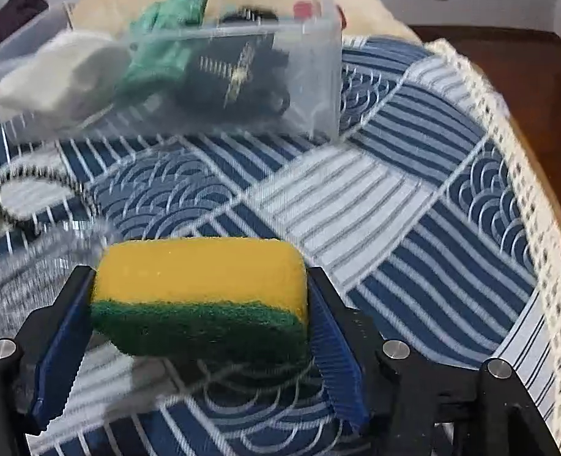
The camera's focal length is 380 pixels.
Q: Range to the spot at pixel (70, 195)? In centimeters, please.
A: 20.3 cm.
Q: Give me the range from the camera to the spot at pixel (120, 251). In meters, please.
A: 0.112 m.
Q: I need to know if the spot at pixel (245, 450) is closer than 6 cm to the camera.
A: No.
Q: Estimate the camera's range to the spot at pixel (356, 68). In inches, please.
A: 10.6 in.
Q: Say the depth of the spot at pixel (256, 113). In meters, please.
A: 0.213 m.
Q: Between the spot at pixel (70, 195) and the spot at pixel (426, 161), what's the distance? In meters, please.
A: 0.210 m.
